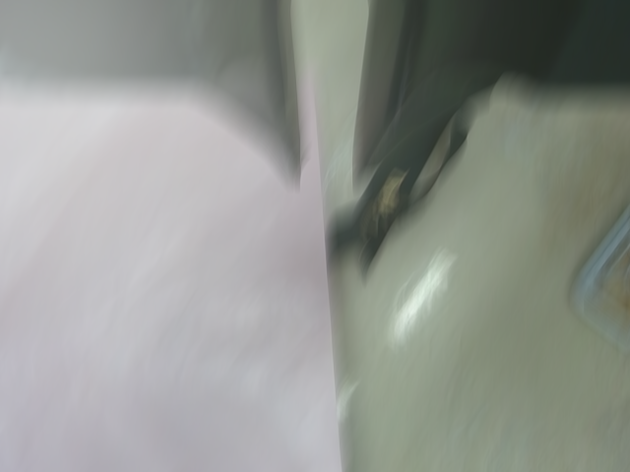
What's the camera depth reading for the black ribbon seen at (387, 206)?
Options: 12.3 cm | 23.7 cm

23.7 cm

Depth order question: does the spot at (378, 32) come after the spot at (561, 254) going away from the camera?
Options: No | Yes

No

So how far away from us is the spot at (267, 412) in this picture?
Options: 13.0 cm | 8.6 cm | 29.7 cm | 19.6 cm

19.6 cm

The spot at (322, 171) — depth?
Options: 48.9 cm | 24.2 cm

24.2 cm

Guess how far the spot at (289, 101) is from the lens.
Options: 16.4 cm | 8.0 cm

8.0 cm

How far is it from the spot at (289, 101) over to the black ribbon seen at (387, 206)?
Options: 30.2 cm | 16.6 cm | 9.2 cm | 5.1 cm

16.6 cm

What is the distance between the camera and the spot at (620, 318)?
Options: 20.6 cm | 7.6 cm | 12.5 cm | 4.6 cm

20.6 cm

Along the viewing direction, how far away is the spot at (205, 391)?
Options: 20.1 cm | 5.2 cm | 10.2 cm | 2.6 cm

20.1 cm

